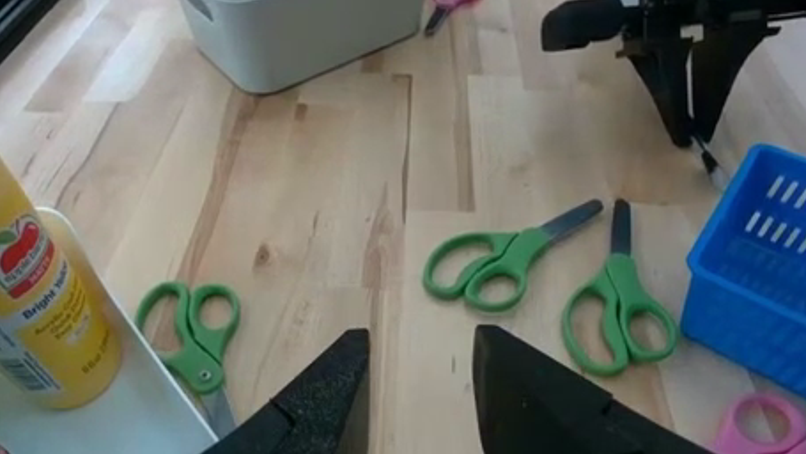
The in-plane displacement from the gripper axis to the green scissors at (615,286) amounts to 0.124 meters to the right and 0.070 meters down.
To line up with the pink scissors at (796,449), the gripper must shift right.
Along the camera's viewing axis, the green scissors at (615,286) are 0.313 meters out.
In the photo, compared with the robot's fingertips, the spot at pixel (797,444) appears lower.
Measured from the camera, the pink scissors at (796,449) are 0.254 meters away.
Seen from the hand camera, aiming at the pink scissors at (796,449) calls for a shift down.
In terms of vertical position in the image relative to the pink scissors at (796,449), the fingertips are further up.
